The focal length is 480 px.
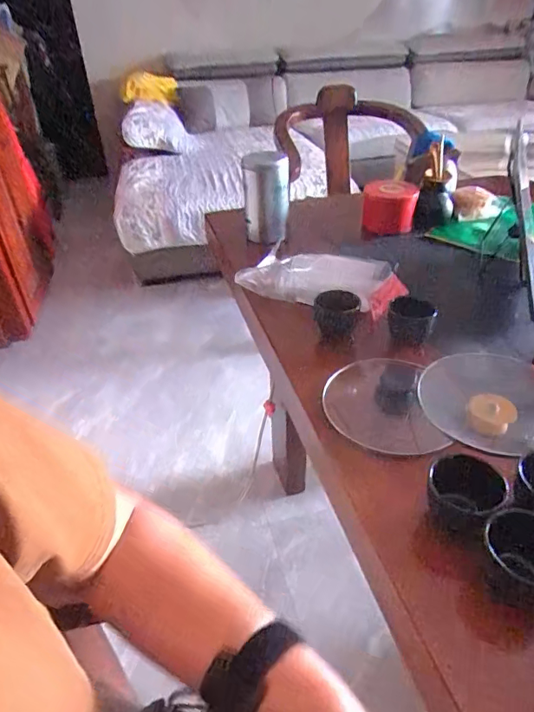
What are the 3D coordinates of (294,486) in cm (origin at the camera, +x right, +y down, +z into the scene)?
(7.2, 34.5, 127.9)

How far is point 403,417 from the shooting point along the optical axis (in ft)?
1.81

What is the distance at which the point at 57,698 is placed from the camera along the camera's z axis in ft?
0.78

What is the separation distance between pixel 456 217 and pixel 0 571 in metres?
1.02

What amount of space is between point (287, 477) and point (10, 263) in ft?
4.69

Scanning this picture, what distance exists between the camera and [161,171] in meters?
2.55

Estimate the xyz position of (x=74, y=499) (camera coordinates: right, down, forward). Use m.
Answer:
(-0.117, 0.087, 0.292)

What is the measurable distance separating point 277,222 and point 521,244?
0.43 metres

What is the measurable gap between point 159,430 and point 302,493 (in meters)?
0.52

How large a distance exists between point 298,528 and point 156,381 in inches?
33.53

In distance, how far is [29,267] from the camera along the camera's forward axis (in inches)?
80.62

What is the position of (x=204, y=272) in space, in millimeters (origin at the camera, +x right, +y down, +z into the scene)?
(-304, -405, 2343)

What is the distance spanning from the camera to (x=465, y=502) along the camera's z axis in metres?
0.44

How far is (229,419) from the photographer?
5.173 feet

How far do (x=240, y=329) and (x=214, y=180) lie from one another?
0.81 meters

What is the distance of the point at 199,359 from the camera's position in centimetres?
194.0

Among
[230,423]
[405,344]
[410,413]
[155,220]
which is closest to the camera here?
[410,413]

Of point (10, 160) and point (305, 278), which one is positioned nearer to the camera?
point (305, 278)

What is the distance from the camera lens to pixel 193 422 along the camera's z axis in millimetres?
1631

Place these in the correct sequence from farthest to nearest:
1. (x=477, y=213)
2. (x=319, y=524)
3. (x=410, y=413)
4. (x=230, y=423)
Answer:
(x=230, y=423)
(x=319, y=524)
(x=477, y=213)
(x=410, y=413)

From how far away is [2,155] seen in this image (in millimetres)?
2170

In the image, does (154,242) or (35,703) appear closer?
(35,703)

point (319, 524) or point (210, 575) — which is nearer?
point (210, 575)
